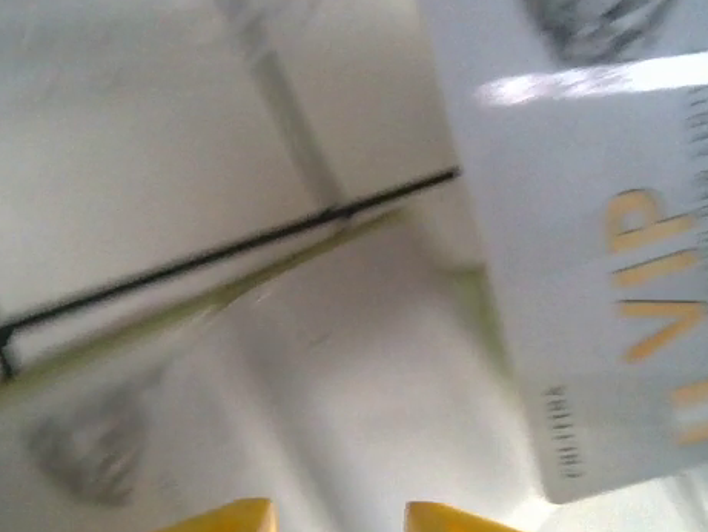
* **camera range to pixel (314, 102):** 20 cm
* **measured distance pixel (272, 368) to pixel (314, 102):** 9 cm
* **pixel (404, 405) distance from pixel (17, 245):** 10 cm
* **proximity winner pixel (404, 405) vs pixel (17, 245):** pixel (17, 245)
